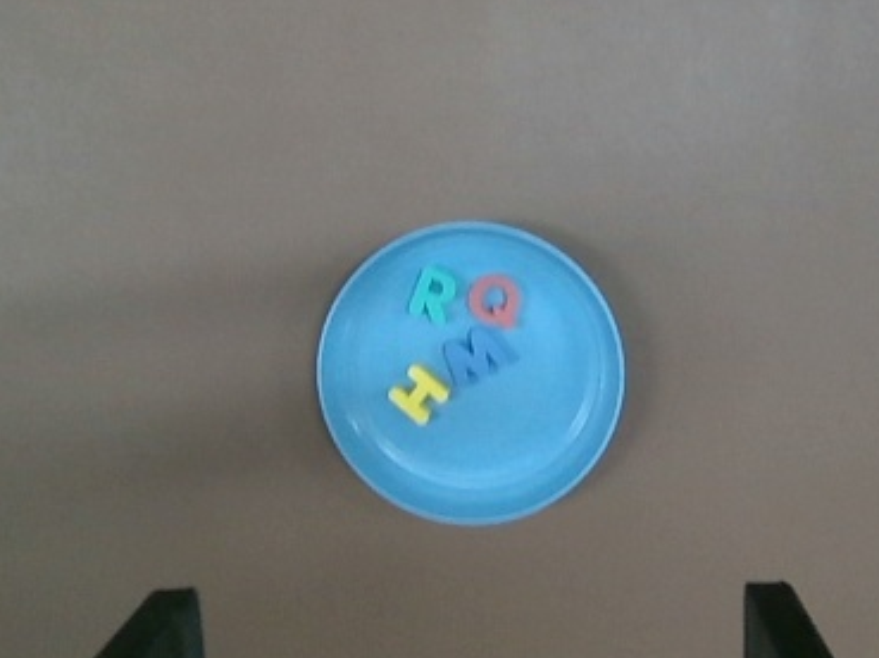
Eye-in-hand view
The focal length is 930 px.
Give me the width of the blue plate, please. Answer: 7.7 in.
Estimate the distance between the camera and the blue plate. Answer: 23.8 in.
